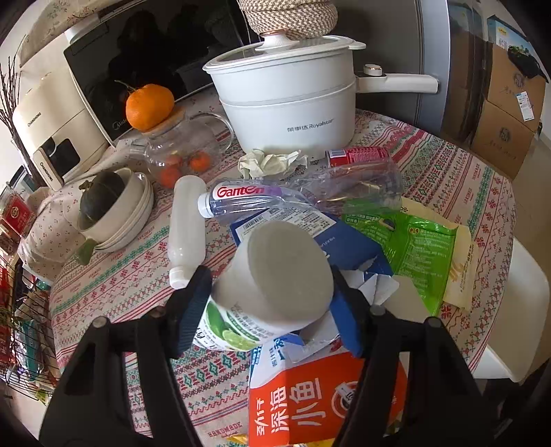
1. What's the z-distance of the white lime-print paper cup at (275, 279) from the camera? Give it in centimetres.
9.0 cm, roughly.
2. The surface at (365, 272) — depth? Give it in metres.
Its depth is about 0.123 m.
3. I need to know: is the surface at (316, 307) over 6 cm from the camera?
Yes
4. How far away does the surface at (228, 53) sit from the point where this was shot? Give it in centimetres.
28.2 cm from the camera.
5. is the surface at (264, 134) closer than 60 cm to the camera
Yes
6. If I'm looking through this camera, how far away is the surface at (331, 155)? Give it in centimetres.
Its depth is about 25.2 cm.
